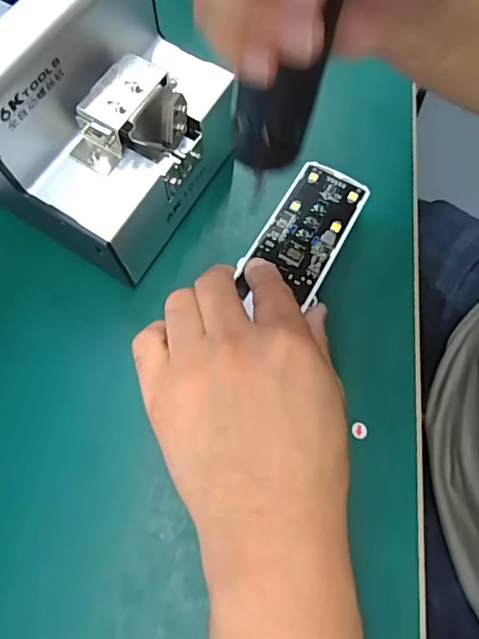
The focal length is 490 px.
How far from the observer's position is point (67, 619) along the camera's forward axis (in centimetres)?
28.2

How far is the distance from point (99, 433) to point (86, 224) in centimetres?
12.4

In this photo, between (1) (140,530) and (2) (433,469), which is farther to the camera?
(2) (433,469)

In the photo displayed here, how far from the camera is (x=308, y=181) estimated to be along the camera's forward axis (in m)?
0.30

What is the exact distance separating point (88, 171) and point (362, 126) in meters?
0.20

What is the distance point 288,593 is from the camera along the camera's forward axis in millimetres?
203

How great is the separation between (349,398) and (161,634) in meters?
0.15

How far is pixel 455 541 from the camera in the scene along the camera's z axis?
0.43 metres

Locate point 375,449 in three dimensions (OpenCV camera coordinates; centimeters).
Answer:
(7.3, 6.4, 29.8)

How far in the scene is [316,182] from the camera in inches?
11.97

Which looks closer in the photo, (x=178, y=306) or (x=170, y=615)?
(x=178, y=306)

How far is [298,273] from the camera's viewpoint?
286mm

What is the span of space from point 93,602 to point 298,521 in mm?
137

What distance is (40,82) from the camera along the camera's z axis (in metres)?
0.20

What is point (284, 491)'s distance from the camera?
0.681ft

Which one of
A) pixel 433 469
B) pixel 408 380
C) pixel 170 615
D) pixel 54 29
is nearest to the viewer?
pixel 54 29

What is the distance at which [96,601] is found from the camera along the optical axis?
0.28 meters

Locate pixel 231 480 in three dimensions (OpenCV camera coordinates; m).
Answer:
(-0.004, 0.057, 0.212)

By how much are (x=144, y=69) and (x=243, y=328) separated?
0.14m

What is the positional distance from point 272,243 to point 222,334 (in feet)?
0.30

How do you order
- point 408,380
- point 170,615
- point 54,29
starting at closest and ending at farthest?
point 54,29, point 170,615, point 408,380

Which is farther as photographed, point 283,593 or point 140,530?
point 140,530

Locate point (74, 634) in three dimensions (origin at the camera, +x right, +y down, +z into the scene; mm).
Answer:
(-81, 144, 282)
